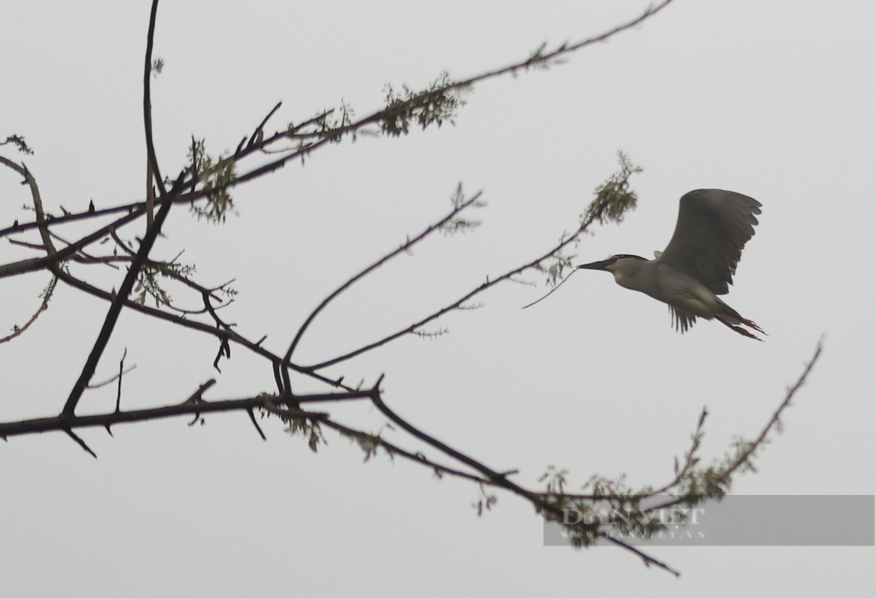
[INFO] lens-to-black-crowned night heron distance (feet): 12.5
